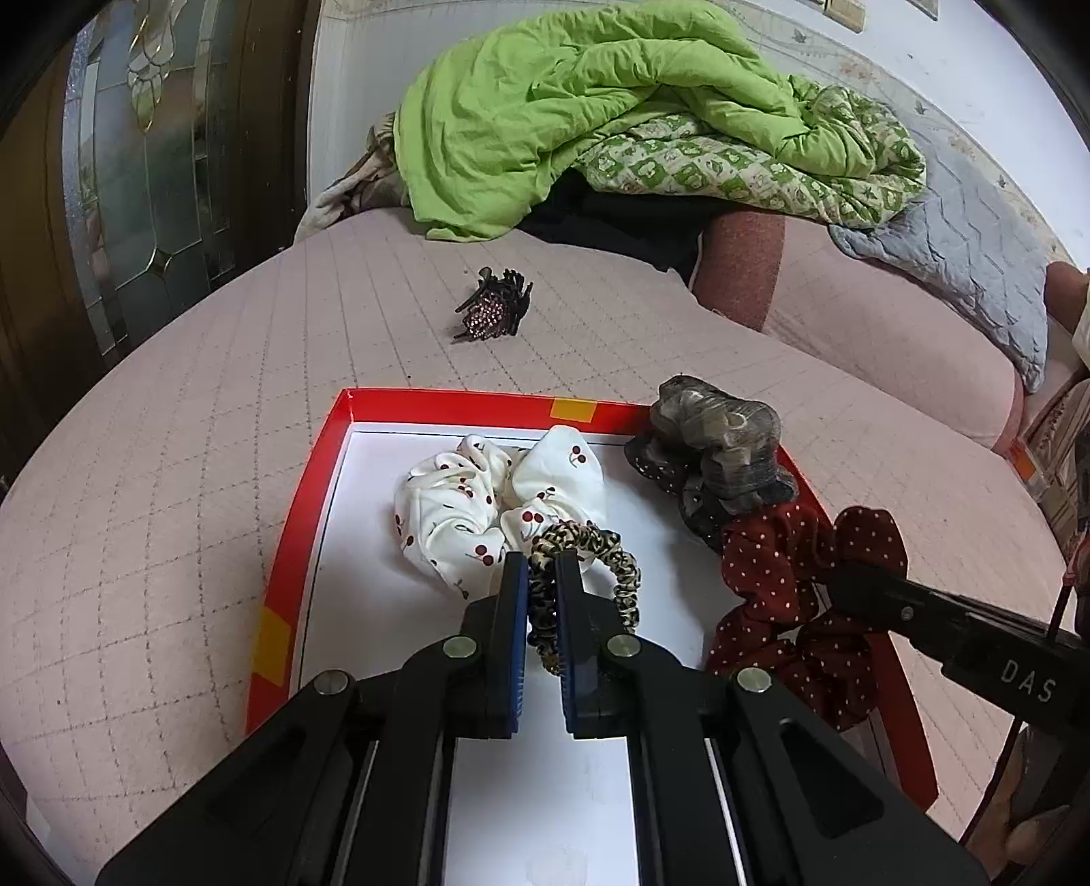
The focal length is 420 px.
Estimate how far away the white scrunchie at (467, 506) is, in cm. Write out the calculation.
Real size ~ 8.2 cm
Edges: (407, 558), (588, 445)
Apparent size = sqrt((588 - 407)**2 + (558 - 445)**2) = 213 px
Distance from the camera = focal length * real size / apparent size = 420 * 8.2 / 213 = 16.2 cm
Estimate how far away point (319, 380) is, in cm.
25.3
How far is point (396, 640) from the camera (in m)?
0.14
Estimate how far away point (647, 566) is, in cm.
18.8
